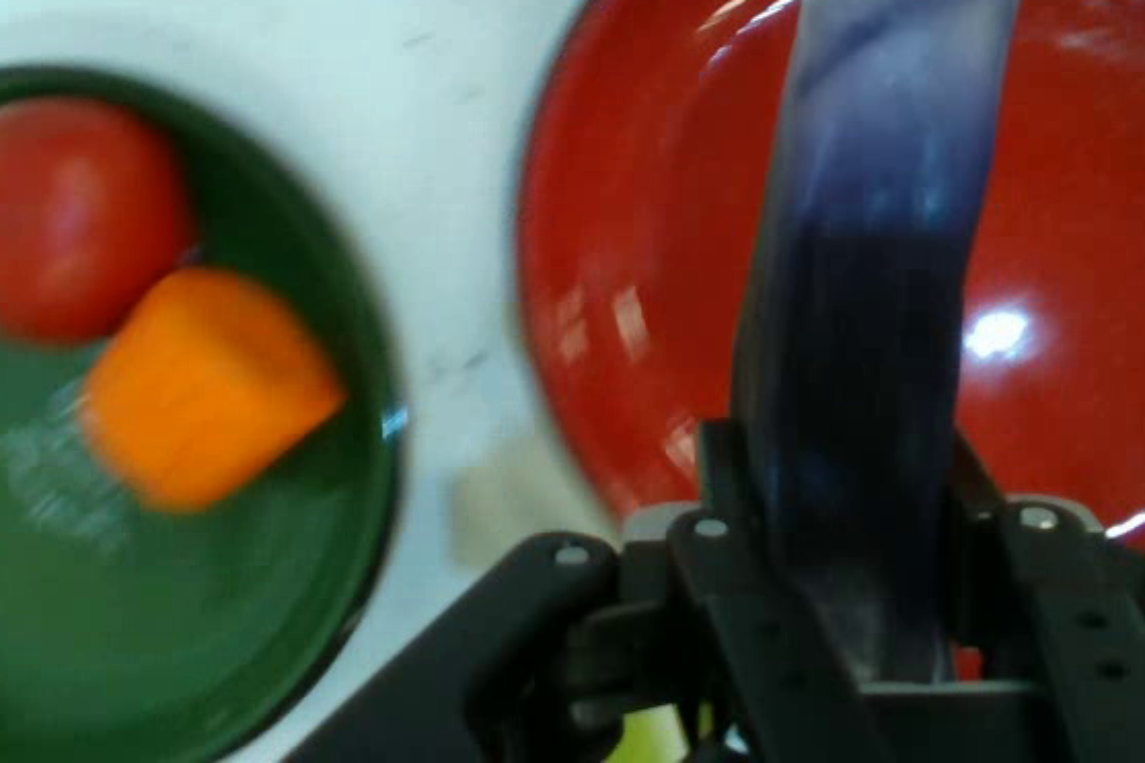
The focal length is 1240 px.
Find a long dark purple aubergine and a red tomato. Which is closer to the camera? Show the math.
Long dark purple aubergine: at (850, 330), depth ≈ 14.3 cm
Red tomato: at (68, 216), depth ≈ 34.6 cm
Compare the depths: 14.3 < 34.6
Answer: long dark purple aubergine
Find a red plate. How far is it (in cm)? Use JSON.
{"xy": [1109, 383], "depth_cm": 34.6}
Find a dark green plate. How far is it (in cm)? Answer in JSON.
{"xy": [118, 634], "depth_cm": 38.5}
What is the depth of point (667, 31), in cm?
35.0
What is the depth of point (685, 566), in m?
0.128
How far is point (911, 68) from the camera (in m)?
0.136
